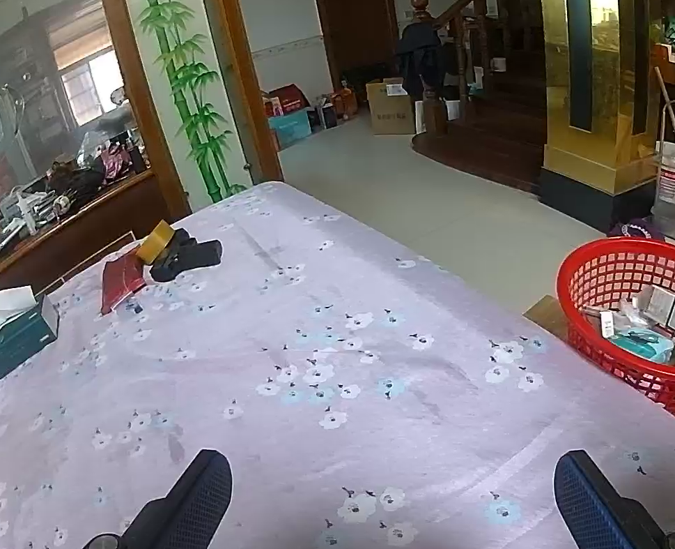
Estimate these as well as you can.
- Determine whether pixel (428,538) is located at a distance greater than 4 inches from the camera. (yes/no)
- Yes
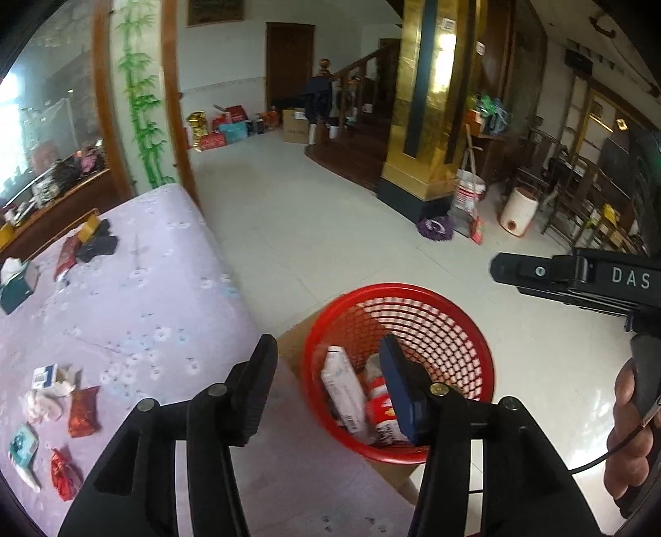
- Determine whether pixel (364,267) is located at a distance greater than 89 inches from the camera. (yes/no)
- No
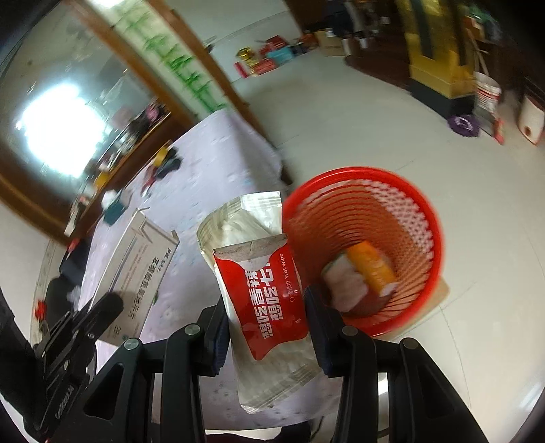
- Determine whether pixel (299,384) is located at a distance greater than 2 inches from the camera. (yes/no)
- Yes
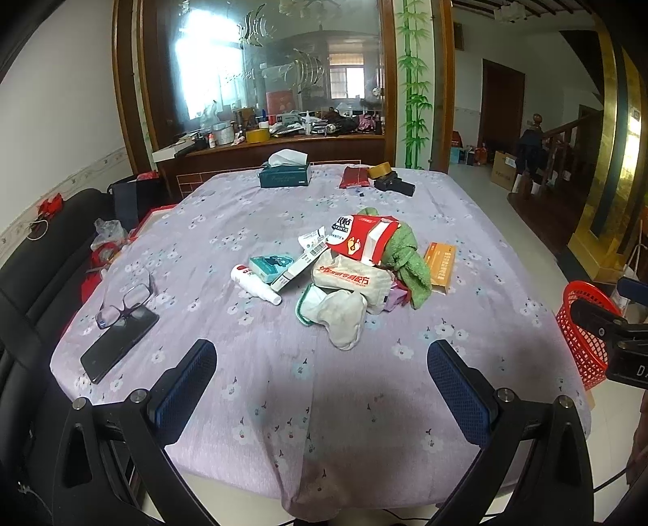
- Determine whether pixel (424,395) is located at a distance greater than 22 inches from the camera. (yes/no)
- No
